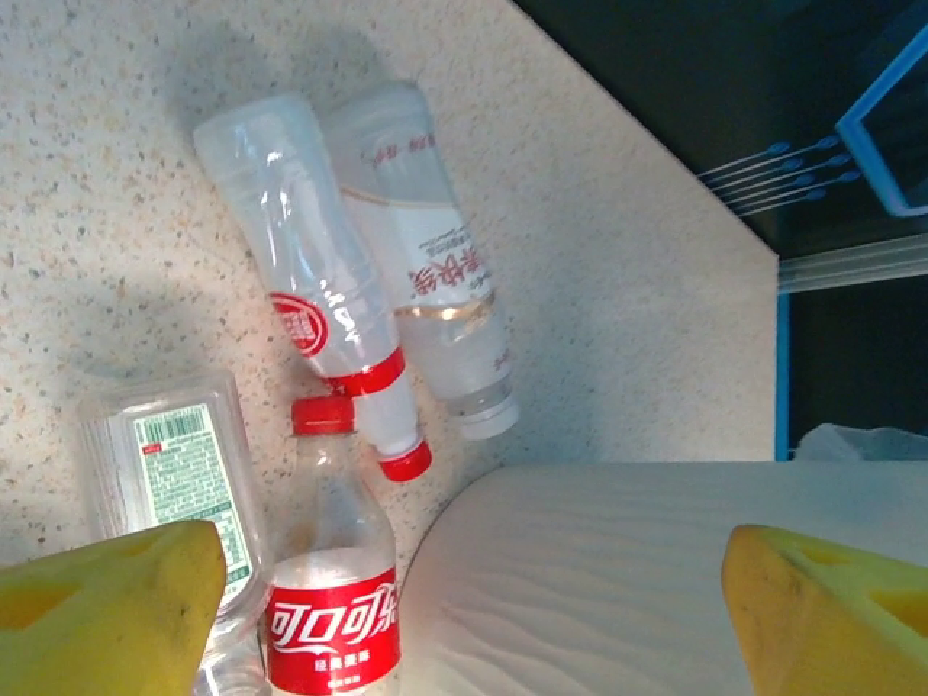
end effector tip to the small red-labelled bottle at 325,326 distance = 0.193 m
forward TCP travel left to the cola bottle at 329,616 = 0.094 m
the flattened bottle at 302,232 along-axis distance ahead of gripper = 0.183 m
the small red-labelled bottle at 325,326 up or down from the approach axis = down
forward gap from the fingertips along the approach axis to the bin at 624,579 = 0.104 m
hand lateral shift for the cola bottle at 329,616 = left by 0.061 m
